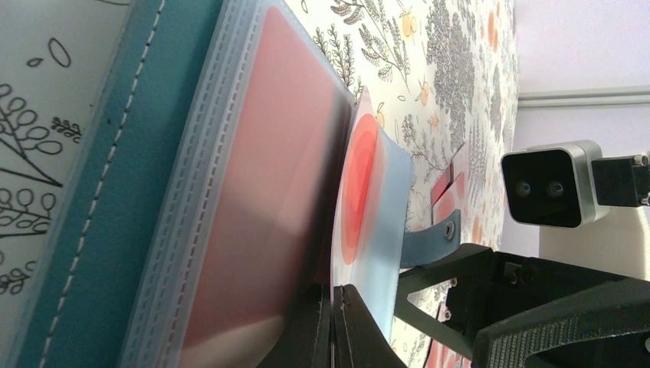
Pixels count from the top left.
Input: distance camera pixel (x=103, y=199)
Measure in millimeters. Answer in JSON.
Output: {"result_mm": 61}
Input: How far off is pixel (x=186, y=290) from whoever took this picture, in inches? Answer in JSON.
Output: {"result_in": 2.8}
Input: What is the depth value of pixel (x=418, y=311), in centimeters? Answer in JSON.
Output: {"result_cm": 17.4}
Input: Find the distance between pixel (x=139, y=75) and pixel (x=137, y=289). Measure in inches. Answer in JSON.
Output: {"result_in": 1.7}
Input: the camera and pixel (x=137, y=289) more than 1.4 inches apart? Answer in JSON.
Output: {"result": true}
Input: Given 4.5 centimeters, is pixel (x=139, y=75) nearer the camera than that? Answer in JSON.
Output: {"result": false}
